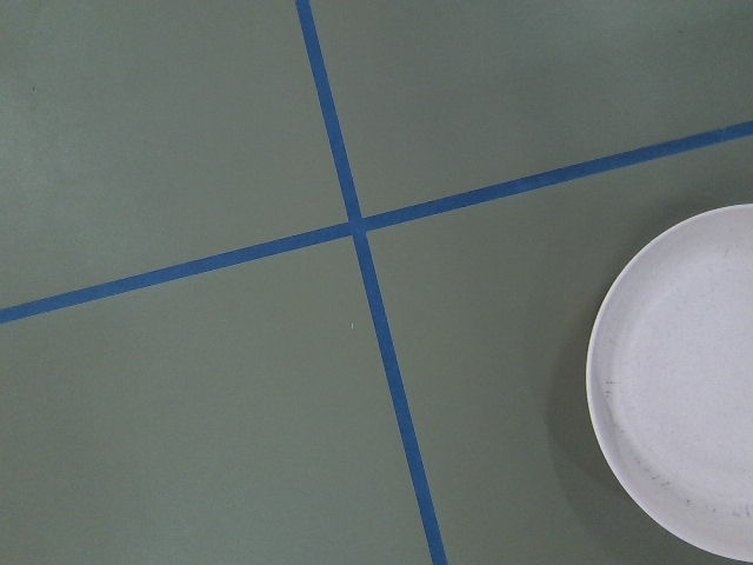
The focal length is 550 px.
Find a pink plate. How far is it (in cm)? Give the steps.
Pixel: (694, 390)
Opposite edges: (669, 228), (669, 531)
Span in pixels = 531 - 228 = 303 px
Physical span ~ 19.7 cm
Distance from the camera = focal length * physical span / span in pixels = 550 * 19.7 / 303 = 35.8 cm
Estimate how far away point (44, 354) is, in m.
0.40
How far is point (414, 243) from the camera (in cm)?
39.0
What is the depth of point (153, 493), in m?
0.39
